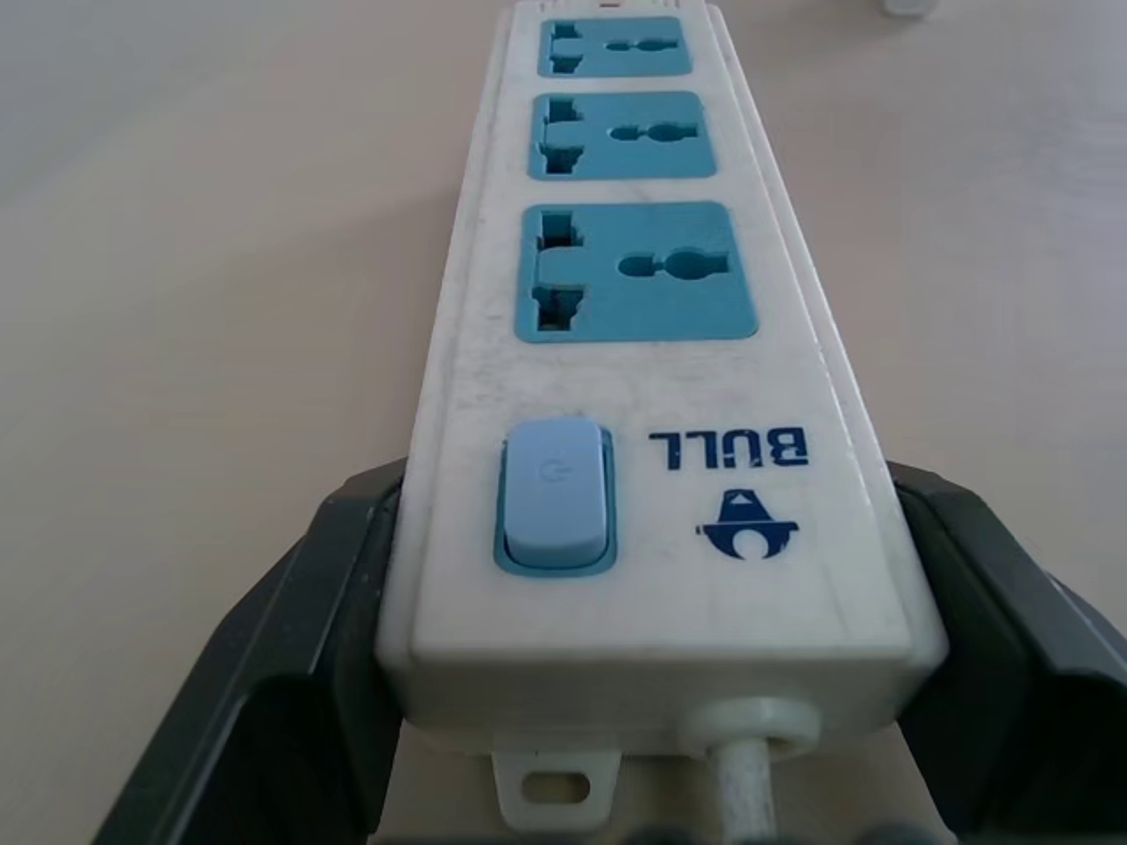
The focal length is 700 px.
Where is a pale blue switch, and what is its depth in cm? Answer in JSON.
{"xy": [555, 499], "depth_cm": 7.1}
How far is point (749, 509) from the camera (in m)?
0.073
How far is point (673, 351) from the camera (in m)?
0.088
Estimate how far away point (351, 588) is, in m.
0.065
